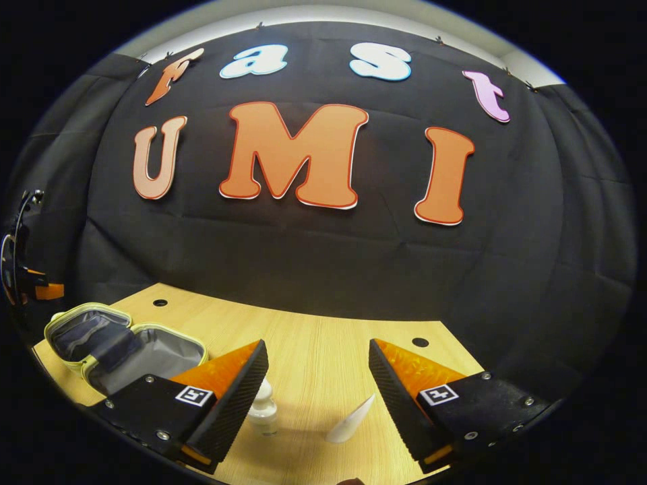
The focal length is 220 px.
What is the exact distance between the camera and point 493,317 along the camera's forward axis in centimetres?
58.6

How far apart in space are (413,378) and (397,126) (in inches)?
20.65

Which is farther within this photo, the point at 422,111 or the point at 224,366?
the point at 422,111

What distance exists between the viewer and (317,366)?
0.408 metres

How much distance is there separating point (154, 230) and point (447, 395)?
30.00 inches

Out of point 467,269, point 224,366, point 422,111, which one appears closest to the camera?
point 224,366

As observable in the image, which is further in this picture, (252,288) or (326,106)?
(252,288)

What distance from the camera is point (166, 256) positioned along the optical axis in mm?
578

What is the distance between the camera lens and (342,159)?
17.97 inches

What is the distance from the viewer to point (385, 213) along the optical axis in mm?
493

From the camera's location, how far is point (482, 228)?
1.612 feet

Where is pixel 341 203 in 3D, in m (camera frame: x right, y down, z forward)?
(0.041, -0.101, 0.489)

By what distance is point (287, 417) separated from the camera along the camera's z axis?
251 millimetres

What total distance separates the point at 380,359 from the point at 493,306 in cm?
74.2

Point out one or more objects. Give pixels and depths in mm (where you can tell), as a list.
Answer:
- white tube (351, 422)
- small white bottle (263, 409): 190 mm
- desk (313, 350): 463 mm
- suitcase (117, 350)

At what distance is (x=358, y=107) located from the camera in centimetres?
41.4

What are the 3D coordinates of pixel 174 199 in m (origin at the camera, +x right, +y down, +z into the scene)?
(-0.411, -0.149, 0.508)

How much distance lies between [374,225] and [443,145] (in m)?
0.291
